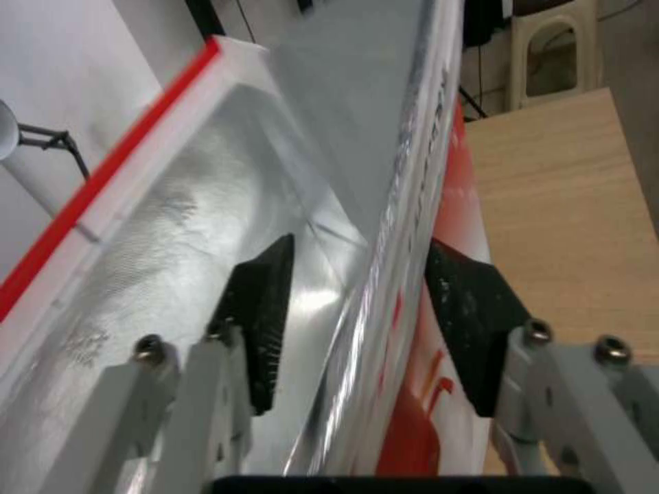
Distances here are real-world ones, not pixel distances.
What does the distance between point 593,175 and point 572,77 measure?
57.24 inches

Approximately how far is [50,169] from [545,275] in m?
1.452

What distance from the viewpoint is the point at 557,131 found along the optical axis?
0.500 m

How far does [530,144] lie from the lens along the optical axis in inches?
20.06

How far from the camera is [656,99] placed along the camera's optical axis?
4.651 feet

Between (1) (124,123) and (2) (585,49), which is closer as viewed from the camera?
(1) (124,123)

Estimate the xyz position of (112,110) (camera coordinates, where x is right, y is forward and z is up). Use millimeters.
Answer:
(-577, 881, 278)

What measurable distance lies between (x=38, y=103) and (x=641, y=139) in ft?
7.079

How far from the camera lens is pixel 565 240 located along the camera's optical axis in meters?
0.393

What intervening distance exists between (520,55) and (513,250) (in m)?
1.356

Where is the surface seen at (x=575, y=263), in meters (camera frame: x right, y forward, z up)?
(0.279, 0.372, -0.012)

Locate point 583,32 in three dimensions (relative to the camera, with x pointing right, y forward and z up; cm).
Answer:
(101.8, 131.2, 65.2)

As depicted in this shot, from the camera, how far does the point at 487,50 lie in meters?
2.245

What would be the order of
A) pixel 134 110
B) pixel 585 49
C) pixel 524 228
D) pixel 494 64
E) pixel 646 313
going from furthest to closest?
pixel 494 64, pixel 585 49, pixel 134 110, pixel 524 228, pixel 646 313

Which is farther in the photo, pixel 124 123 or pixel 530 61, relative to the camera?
pixel 530 61

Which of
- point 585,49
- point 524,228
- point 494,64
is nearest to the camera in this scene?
point 524,228

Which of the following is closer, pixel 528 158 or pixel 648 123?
pixel 528 158

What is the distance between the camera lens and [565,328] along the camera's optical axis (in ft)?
1.107

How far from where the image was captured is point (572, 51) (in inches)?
63.04

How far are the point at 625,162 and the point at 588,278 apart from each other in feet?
0.514

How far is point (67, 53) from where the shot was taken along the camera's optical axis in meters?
0.825

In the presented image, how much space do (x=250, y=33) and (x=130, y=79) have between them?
1.290 feet

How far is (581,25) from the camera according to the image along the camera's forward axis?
1306 millimetres
